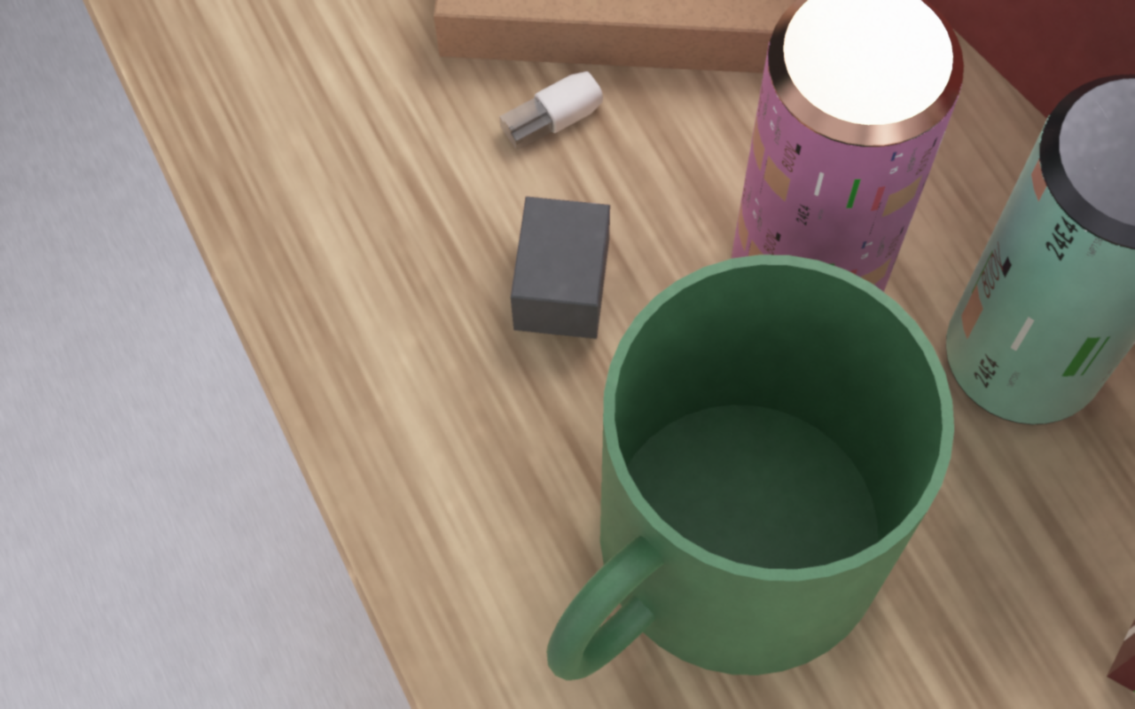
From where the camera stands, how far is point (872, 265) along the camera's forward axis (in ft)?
1.686

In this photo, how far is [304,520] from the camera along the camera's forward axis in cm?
151.9

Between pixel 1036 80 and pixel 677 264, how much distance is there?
0.469 feet

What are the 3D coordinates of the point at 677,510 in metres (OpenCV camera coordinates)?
(0.035, 0.050, 0.534)

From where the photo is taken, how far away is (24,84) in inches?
67.21

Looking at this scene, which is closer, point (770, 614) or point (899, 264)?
point (770, 614)

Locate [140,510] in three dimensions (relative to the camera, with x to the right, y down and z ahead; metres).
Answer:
(-0.390, 0.143, 1.525)

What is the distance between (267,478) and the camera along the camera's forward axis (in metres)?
1.536

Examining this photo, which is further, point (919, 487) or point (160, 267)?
point (160, 267)

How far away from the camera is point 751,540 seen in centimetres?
53.0

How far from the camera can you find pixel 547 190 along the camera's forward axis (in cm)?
58.5

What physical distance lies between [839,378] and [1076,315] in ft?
0.237

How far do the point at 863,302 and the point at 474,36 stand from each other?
0.204m

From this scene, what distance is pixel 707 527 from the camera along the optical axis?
53.2 cm

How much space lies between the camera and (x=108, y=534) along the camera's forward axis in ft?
4.974

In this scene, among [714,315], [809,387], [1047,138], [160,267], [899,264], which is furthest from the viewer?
[160,267]

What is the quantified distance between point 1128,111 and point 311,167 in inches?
11.08
